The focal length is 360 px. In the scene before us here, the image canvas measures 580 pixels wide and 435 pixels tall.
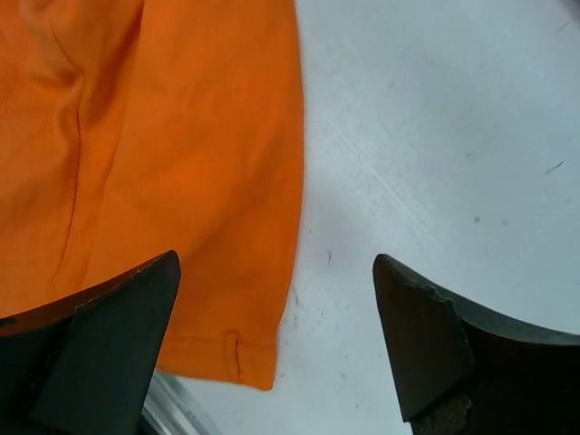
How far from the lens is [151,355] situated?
121 mm

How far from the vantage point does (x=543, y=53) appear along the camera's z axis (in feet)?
0.874

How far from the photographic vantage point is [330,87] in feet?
0.949

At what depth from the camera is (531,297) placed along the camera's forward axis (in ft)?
0.931

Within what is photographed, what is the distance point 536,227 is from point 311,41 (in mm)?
234

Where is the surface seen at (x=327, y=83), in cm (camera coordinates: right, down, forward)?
(3.0, -11.4, 28.9)

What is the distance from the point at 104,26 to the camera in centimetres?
26.4

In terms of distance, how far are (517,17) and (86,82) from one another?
1.097 feet

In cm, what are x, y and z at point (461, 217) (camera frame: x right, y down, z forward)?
(13.8, -0.5, 28.5)

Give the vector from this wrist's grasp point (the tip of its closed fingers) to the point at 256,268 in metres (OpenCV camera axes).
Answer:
(-0.022, 0.022, 0.148)

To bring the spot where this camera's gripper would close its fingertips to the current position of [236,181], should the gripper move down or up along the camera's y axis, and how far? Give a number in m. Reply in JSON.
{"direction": "up", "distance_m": 0.048}

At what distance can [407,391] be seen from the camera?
0.109 meters

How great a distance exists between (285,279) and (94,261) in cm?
15.2

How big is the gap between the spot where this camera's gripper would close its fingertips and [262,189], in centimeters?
14.2

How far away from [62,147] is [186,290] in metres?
0.156

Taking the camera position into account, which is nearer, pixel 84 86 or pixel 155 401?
pixel 84 86

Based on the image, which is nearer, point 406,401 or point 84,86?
point 406,401

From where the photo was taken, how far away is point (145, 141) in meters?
0.265

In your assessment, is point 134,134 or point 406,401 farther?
point 134,134

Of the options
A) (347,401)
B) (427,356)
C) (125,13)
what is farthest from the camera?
(347,401)

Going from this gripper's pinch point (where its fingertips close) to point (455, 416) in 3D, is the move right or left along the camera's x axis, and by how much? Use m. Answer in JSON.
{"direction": "right", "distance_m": 0.043}

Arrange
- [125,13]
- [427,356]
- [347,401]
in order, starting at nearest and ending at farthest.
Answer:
[427,356] < [125,13] < [347,401]

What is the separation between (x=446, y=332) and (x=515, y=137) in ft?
0.837

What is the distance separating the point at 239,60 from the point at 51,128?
6.68 inches

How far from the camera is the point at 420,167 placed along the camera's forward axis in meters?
0.286

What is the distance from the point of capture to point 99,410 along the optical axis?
0.089m

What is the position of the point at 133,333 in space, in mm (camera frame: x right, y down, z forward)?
(-48, 33, 107)
